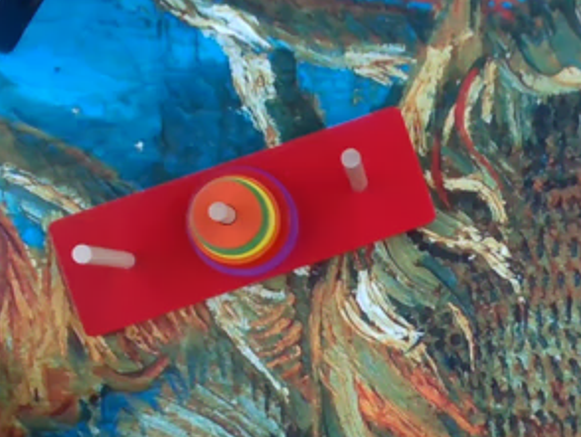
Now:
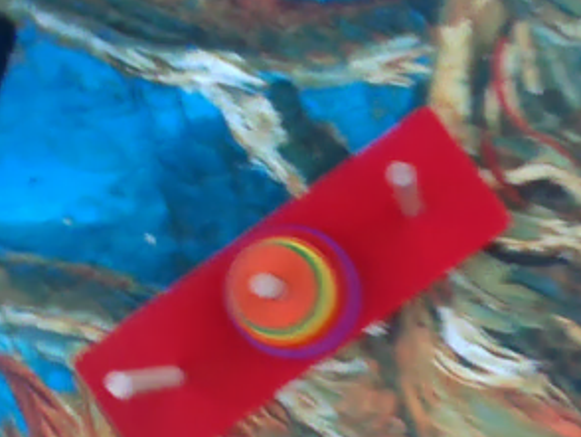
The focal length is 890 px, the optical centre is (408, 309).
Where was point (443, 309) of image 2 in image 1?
[361, 272]
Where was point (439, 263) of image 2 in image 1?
[369, 235]
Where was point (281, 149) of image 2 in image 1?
[268, 104]
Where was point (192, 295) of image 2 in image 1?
[162, 201]
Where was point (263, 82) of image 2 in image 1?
[270, 46]
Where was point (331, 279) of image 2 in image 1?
[276, 222]
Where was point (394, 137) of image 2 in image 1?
[363, 123]
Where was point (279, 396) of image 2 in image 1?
[209, 302]
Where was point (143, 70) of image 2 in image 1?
[174, 6]
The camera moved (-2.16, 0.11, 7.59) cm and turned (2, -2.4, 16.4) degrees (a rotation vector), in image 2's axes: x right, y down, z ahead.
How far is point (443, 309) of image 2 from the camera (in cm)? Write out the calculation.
Same point in image 1: (361, 272)
Lens distortion: small
Corrected for the turn = (361, 272) rotated by (-2, 2.4, -16.4) degrees = (394, 312)
Disparity in x = 394 - 443 = -49 px
Pixels from centre = 394 - 408 = -14 px
Depth = (focal length · move right - pixels from centre · move ahead) / disparity = (890 · (-2.16) - (-14) · 7.59) / (-49) = (-1922.4 - (-106.26)) / (-49) = -1816.14 / (-49) = 37.1 cm
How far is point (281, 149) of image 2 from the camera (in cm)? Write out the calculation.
Same point in image 1: (268, 104)
Lens distortion: small
Corrected for the turn = (268, 104) rotated by (-2, 2.4, -16.4) degrees = (259, 179)
Disparity in y = 179 - 149 = 30 px
Pixels from centre = 179 - 309 = -130 px
Depth = (focal length · move down - pixels from centre · move ahead) / disparity = (890 · 0.11 - (-130) · 7.59) / 30 = (97.9 - (-986.7)) / 30 = 1084.6 / 30 = 36.2 cm
